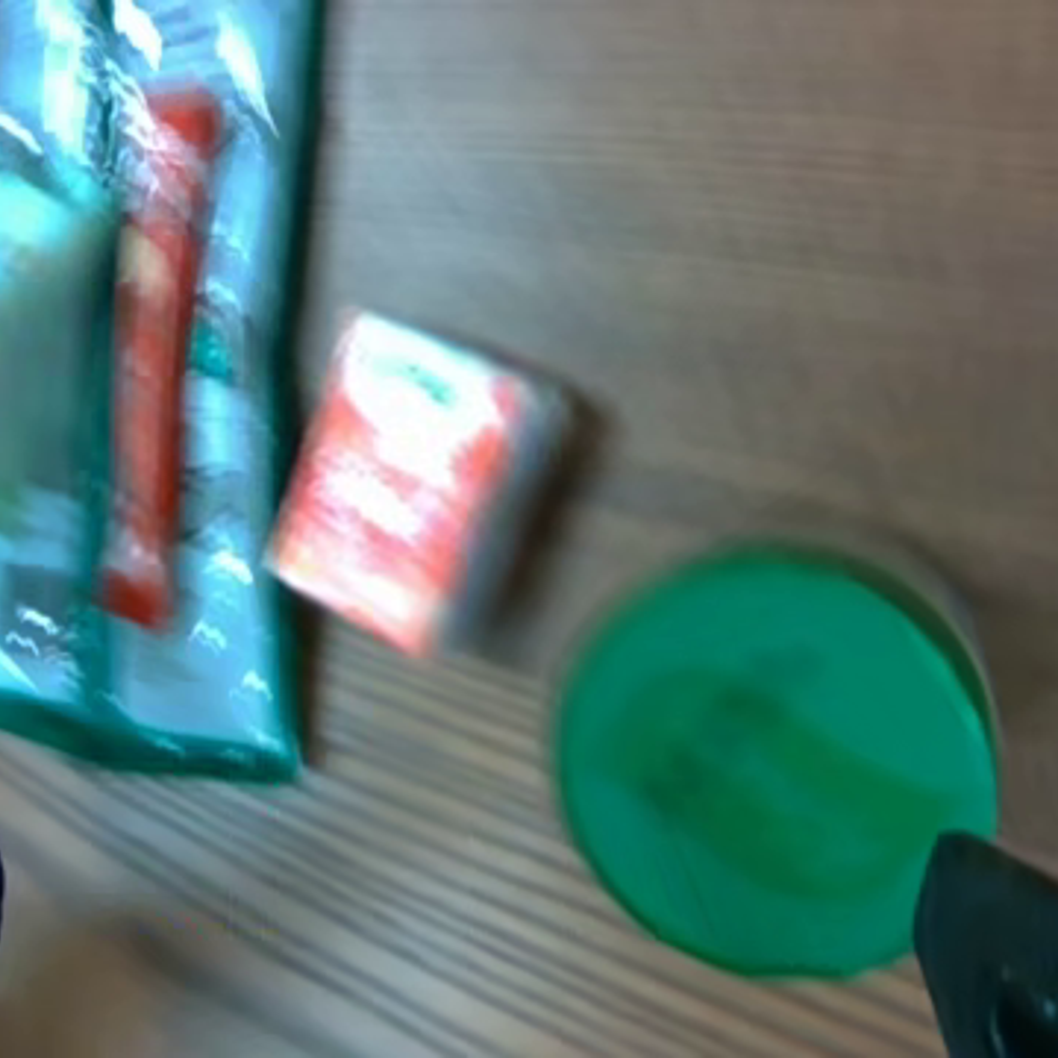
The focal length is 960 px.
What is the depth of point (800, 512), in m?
0.215
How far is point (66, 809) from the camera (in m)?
0.337
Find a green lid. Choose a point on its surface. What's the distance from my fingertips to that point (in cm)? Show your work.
Where the fingertips would meet: at (456, 877), depth ~ 9.5 cm
Green lid: at (777, 753), depth ~ 14.2 cm
Ahead = object depth - fingertip depth = 14.2 - 9.5 = 4.7 cm
Right of the fingertips ~ 4.8 cm
Down from the fingertips ~ -0.1 cm
Straight-line distance = sqrt(ahead**2 + right**2 + down**2) = sqrt(4.7**2 + 4.8**2 + (-0.1)**2) = 6.7 cm
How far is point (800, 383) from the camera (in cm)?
21.3
